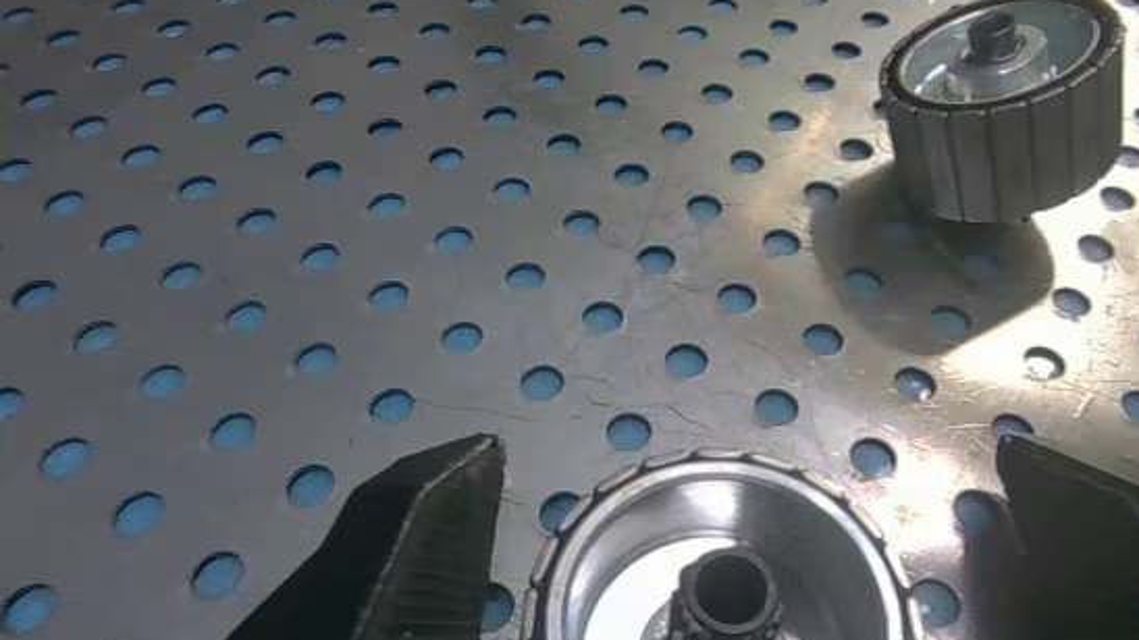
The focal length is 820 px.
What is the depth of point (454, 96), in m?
0.156
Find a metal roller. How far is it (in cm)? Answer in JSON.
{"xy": [1004, 88], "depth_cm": 12.3}
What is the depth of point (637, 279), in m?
0.130
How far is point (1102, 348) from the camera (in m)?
0.125
